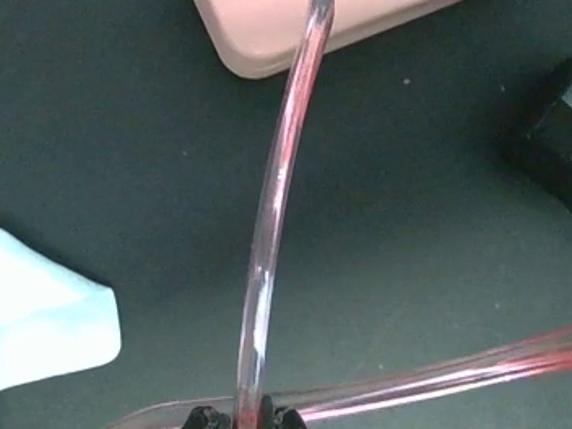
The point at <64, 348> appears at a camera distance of 242 millimetres.
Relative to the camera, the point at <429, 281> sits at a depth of 282 millimetres.
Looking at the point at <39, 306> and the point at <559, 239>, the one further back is the point at <559, 239>.
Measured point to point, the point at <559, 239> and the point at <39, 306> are 228 millimetres apart.
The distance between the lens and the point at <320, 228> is 274 millimetres.
